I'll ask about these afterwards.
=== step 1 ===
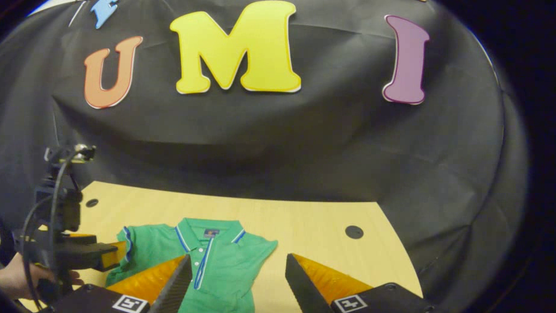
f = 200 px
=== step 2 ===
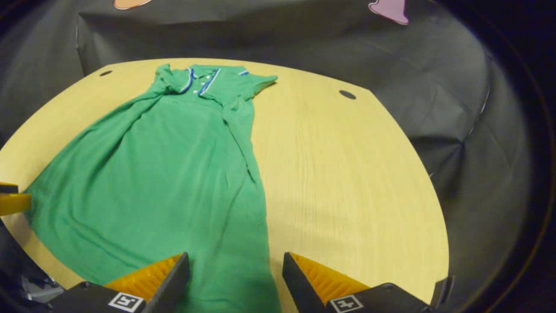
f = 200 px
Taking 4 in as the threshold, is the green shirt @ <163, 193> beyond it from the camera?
yes
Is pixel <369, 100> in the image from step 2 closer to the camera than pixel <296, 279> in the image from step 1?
no
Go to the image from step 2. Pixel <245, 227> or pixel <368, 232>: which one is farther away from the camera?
pixel <368, 232>
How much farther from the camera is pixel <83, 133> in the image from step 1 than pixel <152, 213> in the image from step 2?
12.7 in
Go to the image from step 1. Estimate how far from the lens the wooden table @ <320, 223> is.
around 19.4 in
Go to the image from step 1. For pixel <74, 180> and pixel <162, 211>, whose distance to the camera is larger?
pixel <74, 180>
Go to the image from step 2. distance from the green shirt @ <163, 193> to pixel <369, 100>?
around 25.1 in
